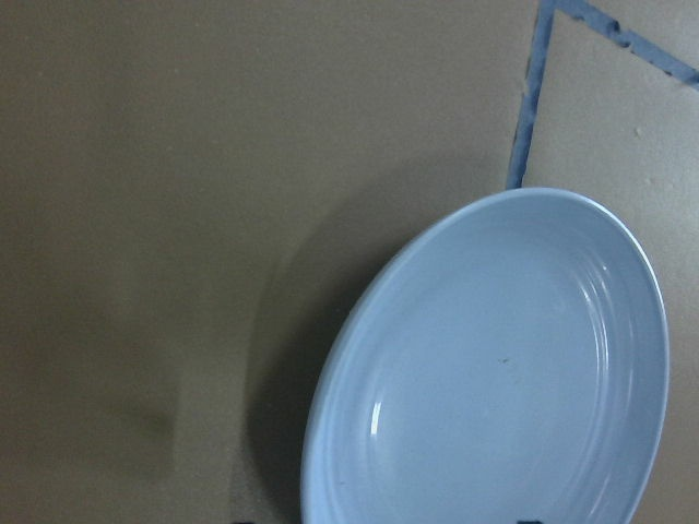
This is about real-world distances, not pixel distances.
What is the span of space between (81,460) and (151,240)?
0.070 meters

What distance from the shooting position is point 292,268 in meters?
0.180

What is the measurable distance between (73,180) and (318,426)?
0.104 meters

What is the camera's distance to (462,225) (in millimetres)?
187

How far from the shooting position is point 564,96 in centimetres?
23.5

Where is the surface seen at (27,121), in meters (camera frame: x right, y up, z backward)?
(-0.088, 0.039, -0.138)

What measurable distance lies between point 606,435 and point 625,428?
1.0cm

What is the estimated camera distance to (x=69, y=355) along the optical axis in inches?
5.88

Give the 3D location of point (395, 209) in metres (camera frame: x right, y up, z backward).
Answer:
(0.018, 0.022, -0.198)

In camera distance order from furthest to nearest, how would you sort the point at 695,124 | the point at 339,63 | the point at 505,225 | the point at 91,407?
the point at 695,124
the point at 505,225
the point at 339,63
the point at 91,407

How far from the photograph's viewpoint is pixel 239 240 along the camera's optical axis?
0.558ft

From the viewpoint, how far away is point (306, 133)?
0.177 meters

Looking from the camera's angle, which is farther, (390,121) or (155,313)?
(390,121)

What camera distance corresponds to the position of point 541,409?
0.809 feet

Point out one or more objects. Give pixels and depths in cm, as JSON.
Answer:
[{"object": "plate", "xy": [492, 370], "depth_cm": 22.8}]

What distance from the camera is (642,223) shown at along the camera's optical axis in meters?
0.275

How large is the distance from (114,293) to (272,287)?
50mm

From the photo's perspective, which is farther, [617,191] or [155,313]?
[617,191]
